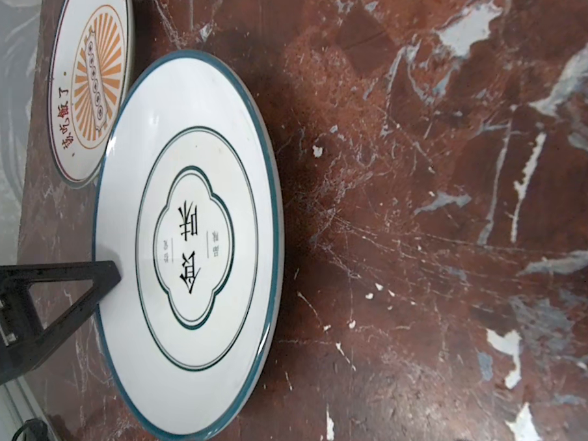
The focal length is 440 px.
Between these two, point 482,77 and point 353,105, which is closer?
point 482,77

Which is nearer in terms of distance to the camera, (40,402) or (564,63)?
(564,63)

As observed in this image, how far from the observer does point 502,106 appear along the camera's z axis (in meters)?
0.141

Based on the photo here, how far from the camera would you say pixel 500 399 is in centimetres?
14.0

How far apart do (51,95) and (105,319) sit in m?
0.233

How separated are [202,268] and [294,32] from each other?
131 mm

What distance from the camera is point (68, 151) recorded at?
0.409 m

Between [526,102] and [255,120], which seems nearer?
[526,102]

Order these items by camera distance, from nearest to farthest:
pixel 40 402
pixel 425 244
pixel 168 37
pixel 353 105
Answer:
pixel 425 244 → pixel 353 105 → pixel 168 37 → pixel 40 402

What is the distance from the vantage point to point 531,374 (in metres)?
0.133

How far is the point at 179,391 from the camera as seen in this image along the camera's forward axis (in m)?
0.256

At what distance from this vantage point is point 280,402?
215mm

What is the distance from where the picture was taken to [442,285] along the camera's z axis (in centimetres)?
15.5

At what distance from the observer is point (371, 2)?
7.13 inches

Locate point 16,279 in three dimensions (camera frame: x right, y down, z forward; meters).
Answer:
(-0.173, 0.034, 0.287)

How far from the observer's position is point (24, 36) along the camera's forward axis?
59.6cm

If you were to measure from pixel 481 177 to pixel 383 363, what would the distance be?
0.252 feet

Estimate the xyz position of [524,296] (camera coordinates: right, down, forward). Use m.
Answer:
(0.073, 0.022, 0.135)

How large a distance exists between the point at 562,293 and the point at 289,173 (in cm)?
12.8

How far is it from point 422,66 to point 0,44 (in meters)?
0.616

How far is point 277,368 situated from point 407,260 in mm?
90

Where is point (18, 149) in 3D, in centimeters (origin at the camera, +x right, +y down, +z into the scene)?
(-37.2, -9.1, 61.9)

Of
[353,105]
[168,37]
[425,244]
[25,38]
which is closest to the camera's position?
[425,244]
